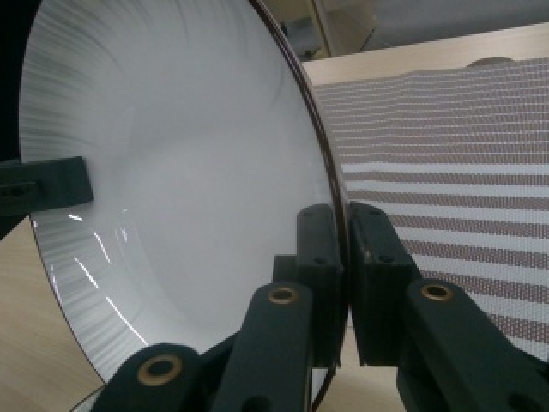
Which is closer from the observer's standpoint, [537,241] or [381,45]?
[537,241]

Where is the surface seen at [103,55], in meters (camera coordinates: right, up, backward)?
(-0.075, 0.067, -0.170)

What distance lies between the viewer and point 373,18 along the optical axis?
2147mm

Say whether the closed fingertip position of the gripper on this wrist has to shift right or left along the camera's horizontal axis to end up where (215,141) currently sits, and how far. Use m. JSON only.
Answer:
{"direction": "left", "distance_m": 0.042}

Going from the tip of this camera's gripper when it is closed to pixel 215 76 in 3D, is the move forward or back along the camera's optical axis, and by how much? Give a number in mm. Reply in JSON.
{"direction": "forward", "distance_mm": 24}

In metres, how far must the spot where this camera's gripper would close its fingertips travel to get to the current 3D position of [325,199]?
0.013

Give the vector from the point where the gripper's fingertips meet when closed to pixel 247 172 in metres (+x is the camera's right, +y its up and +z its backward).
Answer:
(-0.028, 0.022, -0.037)

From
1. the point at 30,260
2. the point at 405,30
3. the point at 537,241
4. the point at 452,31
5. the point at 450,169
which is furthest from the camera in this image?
the point at 405,30

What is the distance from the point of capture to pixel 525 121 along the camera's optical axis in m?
0.290

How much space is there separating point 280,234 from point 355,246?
0.059 meters

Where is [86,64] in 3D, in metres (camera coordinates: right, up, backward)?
(-0.086, 0.065, -0.176)

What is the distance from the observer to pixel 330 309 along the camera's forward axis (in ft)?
0.251

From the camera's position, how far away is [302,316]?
0.064 metres

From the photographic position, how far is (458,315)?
6.1 cm

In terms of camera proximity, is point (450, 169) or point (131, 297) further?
point (450, 169)

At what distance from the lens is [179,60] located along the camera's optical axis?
0.477 feet

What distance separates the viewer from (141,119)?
17.8 cm

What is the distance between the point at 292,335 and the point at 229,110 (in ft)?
0.329

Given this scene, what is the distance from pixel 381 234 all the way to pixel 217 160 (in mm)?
93

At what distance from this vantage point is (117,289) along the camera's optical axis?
20.1 cm

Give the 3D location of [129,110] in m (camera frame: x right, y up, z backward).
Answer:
(-0.068, 0.045, -0.180)

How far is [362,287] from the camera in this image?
7.8cm

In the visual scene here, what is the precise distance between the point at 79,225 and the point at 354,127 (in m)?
0.271

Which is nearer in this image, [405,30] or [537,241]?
[537,241]

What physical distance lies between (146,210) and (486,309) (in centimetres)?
19.4

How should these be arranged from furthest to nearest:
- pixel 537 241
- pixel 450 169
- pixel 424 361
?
pixel 450 169
pixel 537 241
pixel 424 361

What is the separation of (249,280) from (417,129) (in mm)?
249
